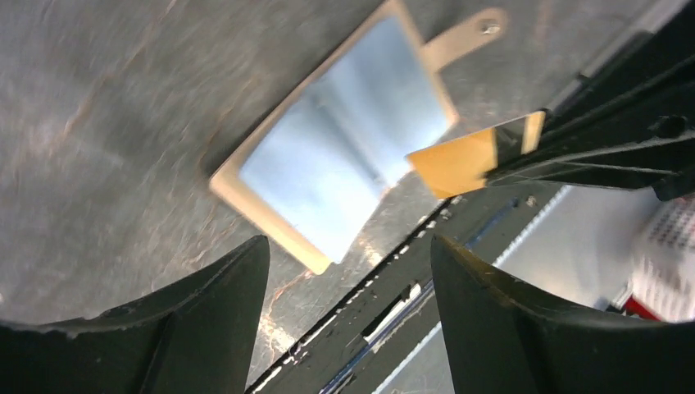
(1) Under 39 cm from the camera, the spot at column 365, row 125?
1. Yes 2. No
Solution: 1
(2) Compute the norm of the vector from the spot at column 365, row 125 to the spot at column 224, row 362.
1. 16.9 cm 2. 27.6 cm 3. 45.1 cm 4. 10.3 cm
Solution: 1
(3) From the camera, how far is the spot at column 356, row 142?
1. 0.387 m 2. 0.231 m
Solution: 2
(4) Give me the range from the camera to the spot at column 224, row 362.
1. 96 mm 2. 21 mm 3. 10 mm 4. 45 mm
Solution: 1
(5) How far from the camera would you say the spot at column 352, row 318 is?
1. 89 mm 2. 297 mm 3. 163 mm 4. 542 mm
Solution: 2
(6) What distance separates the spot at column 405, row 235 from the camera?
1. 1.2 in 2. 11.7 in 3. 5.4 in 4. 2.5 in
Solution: 2
